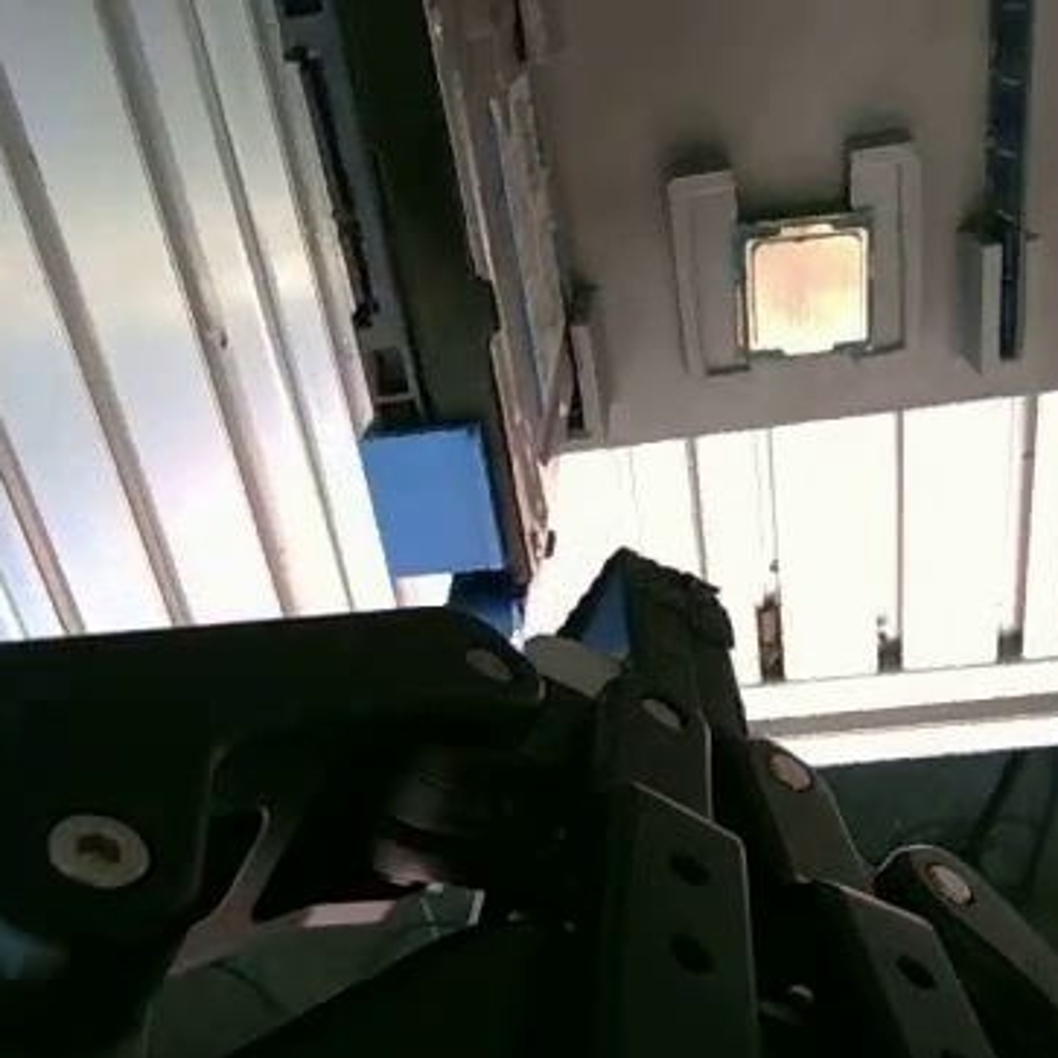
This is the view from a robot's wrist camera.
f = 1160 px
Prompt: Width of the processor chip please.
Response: roughly 3.3 centimetres

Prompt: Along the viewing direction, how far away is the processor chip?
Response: 30.9 centimetres from the camera.

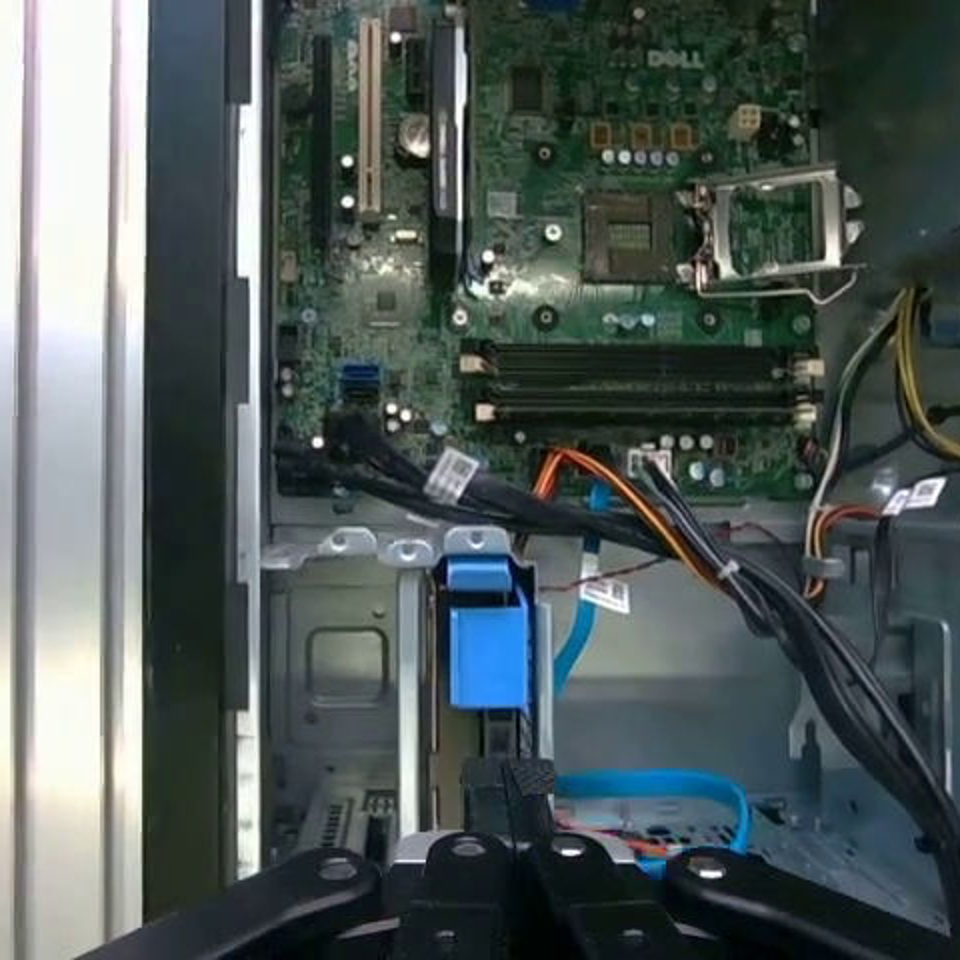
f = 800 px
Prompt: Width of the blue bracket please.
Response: roughly 2.1 centimetres

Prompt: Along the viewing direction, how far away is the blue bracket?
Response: 21.0 centimetres from the camera.

